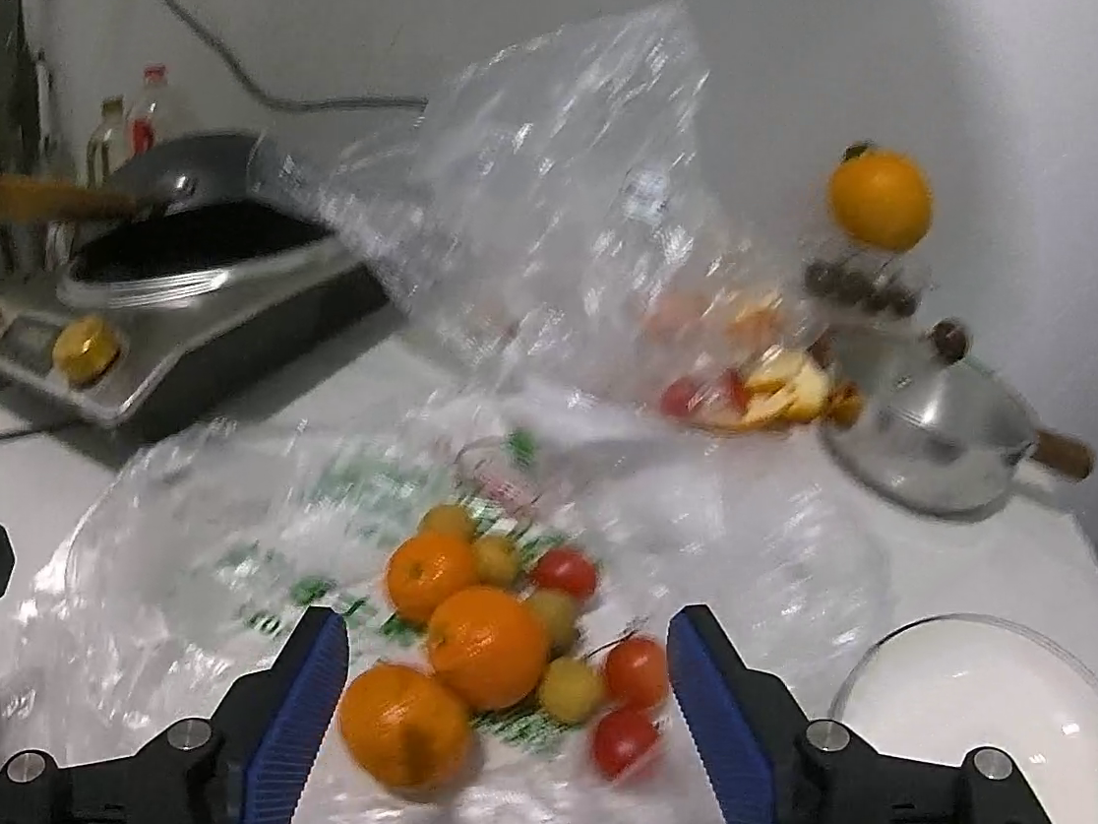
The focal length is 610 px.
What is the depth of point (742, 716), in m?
0.08
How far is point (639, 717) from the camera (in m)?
0.19
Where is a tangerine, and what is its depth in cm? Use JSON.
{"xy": [430, 567], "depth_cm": 23.3}
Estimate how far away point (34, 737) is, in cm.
16.8
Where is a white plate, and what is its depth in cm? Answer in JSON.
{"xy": [955, 682], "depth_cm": 20.1}
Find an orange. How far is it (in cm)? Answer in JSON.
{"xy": [485, 638], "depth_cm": 20.0}
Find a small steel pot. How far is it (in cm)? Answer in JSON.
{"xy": [934, 434], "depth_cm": 29.0}
